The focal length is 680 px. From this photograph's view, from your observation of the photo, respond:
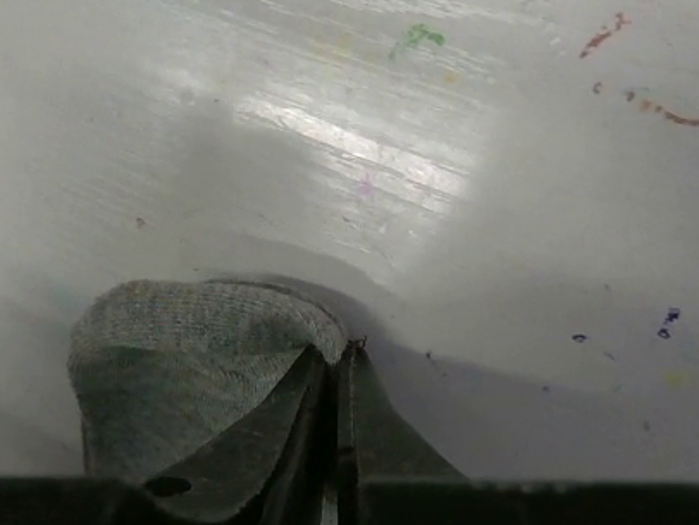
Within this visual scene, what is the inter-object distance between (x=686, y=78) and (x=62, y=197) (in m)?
0.14

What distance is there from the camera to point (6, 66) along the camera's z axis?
160 mm

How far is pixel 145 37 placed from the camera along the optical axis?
143 mm

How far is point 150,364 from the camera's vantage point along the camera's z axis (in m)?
0.16

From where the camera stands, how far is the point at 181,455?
17.1 centimetres

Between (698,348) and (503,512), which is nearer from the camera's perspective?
(503,512)

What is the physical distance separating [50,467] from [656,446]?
0.17 m

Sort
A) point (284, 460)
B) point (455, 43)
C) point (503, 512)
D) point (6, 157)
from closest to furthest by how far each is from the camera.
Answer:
point (503, 512)
point (284, 460)
point (455, 43)
point (6, 157)

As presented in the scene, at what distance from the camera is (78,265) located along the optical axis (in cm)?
17.2

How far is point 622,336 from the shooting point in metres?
0.12

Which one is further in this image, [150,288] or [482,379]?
[150,288]

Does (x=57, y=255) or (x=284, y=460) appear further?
(x=57, y=255)

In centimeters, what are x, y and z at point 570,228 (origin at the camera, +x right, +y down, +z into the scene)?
(4.0, -0.6, 12.3)

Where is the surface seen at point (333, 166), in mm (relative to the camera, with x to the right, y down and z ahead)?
(-3, -19, 137)

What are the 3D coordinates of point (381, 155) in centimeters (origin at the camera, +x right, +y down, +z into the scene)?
(0.6, -2.1, 13.2)

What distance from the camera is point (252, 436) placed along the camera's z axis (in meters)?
0.09

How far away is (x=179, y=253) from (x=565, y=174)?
3.46 inches

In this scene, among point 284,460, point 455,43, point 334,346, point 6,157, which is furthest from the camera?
point 6,157

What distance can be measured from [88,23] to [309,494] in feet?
0.39

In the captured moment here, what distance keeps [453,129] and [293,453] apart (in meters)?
0.07

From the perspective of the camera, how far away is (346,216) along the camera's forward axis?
13.9 cm

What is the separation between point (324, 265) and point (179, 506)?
0.268 ft

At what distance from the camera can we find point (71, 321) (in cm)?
17.9
